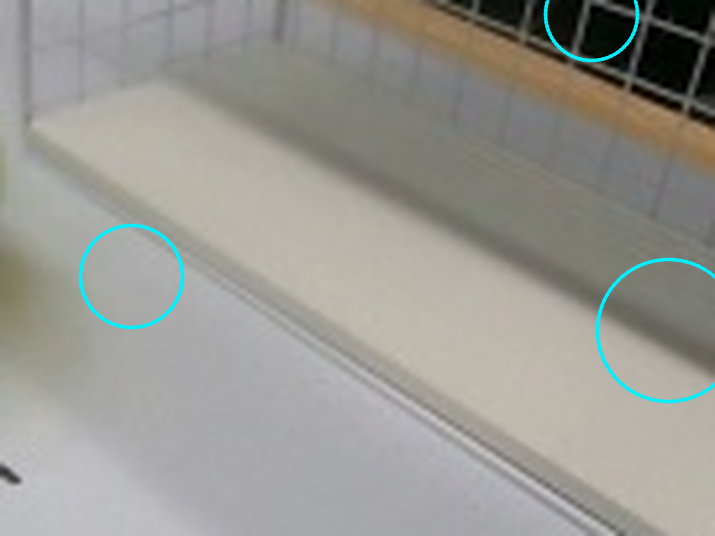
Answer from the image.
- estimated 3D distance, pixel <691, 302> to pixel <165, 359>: 19.0 cm
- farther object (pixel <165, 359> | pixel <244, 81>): pixel <244, 81>
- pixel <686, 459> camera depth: 35.2 cm
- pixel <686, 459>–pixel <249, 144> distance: 22.1 cm
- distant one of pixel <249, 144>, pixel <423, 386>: pixel <249, 144>
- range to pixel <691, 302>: 42.2 cm
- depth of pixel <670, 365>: 39.0 cm
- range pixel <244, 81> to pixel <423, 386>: 21.3 cm
